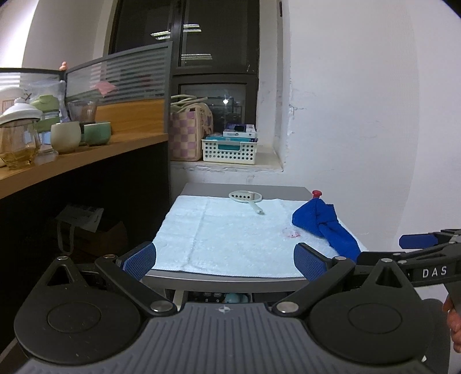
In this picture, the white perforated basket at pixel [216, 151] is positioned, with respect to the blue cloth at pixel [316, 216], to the left.
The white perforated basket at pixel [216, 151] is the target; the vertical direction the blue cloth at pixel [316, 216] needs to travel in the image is up.
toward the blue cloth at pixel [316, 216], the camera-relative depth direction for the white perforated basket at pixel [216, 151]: closer
